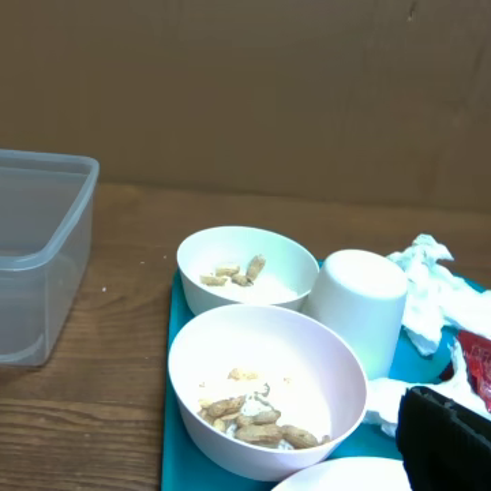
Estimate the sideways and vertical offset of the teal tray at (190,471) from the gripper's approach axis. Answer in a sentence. To line the gripper up with the teal tray at (190,471) in its own frame, it should move 0.1 cm to the right and 15.4 cm down.
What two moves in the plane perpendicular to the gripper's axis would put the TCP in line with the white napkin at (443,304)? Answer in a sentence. The sideways and vertical offset from the gripper's axis to the white napkin at (443,304) is 22.1 cm to the right and 14.1 cm down.
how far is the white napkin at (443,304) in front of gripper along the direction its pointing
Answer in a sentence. Measured along the approach axis, the fingertips are short of the white napkin at (443,304) by 25.2 cm.
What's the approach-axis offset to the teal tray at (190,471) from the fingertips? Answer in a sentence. The along-axis distance from the fingertips to the teal tray at (190,471) works out to 9.9 cm.
